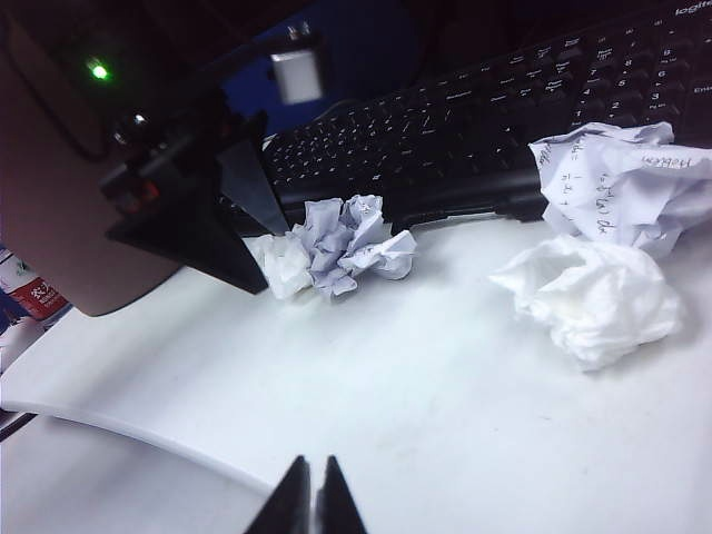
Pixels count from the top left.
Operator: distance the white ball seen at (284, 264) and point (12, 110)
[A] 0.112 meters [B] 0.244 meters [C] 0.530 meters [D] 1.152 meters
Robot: [B]
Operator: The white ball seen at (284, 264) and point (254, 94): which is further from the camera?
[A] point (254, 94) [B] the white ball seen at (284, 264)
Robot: [A]
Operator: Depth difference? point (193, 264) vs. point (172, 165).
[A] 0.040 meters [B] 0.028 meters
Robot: [A]
